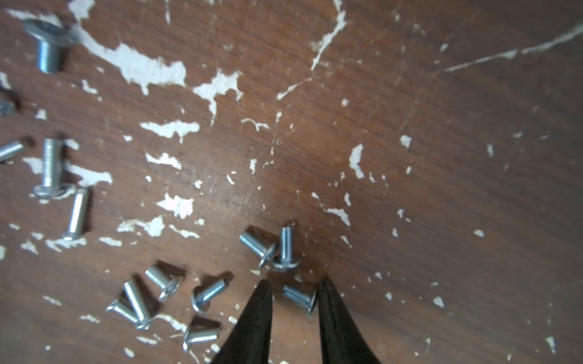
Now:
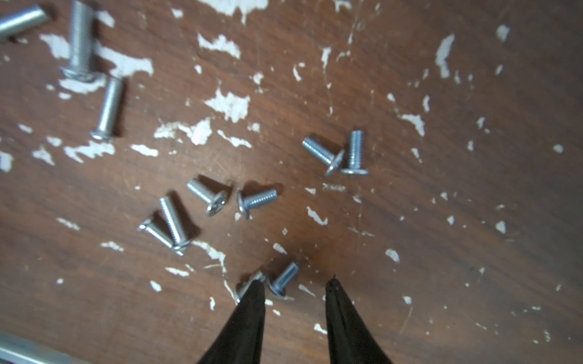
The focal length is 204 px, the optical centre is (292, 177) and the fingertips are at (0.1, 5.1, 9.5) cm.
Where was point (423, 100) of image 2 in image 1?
[344, 196]
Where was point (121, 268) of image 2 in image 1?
[98, 337]
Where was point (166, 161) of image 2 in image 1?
[129, 250]
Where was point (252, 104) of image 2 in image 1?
[196, 204]
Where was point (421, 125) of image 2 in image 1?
[346, 217]
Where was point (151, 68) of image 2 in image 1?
[110, 178]
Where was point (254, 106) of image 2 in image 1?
[198, 205]
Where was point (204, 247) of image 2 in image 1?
[168, 319]
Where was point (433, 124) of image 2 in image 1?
[357, 215]
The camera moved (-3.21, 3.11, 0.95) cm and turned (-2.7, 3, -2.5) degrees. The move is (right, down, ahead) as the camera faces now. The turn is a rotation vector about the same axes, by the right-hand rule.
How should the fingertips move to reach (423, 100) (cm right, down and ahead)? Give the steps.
In image 1: (344, 196)
Lens distortion: small
With the camera's turn undone = (344, 196) rotated by (2.7, -3, 2.5) degrees = (332, 188)
Disparity in x = 332 - 423 = -91 px
Pixels from centre = 332 - 292 = 40 px
Depth = (focal length × move right - pixels from centre × move ahead) / disparity = (204 × (-3.21) - 40 × 0.95) / (-91) = (-654.84 - 38) / (-91) = -692.84 / (-91) = 7.6 cm
Right of the camera ≈ 4.9 cm
Down from the camera ≈ -2.7 cm
Offset = (right, down, depth) - fingertips = (4.9, -2.7, 7.6) - (0.1, 5.1, 9.5) = (4.8, -7.8, -1.9) cm
Is that point where the fingertips would close? no
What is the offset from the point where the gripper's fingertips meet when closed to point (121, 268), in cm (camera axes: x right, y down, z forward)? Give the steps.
In image 1: (98, 337)
Lens distortion: small, but non-square pixels can throw off triangulation
Depth ≈ 10.4 cm
Right of the camera ≈ -8.8 cm
Down from the camera ≈ 4.4 cm
Offset = (right, down, depth) - fingertips = (-8.8, 4.4, 10.4) - (0.1, 5.1, 9.5) = (-8.9, -0.7, 0.9) cm
Is that point where the fingertips would close? no
